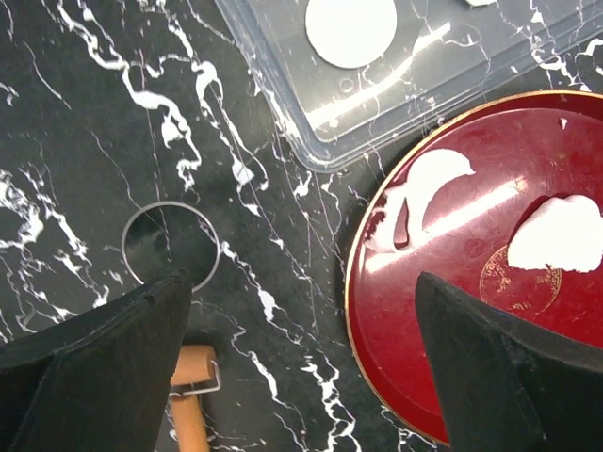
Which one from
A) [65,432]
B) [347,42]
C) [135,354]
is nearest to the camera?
[65,432]

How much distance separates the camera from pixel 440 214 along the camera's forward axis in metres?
0.323

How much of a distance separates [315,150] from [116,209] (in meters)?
0.162

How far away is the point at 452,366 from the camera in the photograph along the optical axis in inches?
4.33

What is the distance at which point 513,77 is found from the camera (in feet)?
1.006

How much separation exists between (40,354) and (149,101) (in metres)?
0.269

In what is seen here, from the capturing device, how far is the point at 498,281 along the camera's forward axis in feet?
1.099

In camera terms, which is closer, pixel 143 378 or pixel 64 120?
pixel 143 378

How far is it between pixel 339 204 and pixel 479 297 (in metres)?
0.142

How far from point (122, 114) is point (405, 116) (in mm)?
214

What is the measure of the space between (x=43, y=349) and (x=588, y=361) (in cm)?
9.8

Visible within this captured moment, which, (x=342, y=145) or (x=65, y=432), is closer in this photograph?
(x=65, y=432)

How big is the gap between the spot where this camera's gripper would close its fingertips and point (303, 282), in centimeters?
18.9

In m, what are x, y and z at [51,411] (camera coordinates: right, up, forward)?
(-0.043, -0.032, 0.070)

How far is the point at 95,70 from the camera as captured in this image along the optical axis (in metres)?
0.300

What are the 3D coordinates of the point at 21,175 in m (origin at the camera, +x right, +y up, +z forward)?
(-0.216, 0.039, 0.314)

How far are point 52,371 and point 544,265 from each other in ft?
1.176

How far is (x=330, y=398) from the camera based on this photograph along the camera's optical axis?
35.9 centimetres

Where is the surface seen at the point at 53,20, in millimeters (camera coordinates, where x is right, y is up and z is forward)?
(-178, 148, 293)

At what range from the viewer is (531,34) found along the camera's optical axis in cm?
30.1

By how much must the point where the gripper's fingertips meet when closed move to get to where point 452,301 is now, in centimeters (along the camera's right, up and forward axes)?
(4.2, -0.2, -3.8)

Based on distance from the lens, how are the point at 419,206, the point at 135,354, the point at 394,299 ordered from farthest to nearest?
1. the point at 394,299
2. the point at 419,206
3. the point at 135,354

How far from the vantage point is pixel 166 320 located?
124 millimetres

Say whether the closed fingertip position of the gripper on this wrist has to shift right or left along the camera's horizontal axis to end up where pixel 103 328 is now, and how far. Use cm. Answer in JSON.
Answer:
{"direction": "left", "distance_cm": 4.3}

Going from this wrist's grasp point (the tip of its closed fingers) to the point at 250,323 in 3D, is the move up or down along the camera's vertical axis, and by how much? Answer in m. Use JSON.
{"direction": "down", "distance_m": 0.063}

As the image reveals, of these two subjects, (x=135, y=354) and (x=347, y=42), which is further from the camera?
(x=347, y=42)

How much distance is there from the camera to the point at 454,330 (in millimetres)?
109
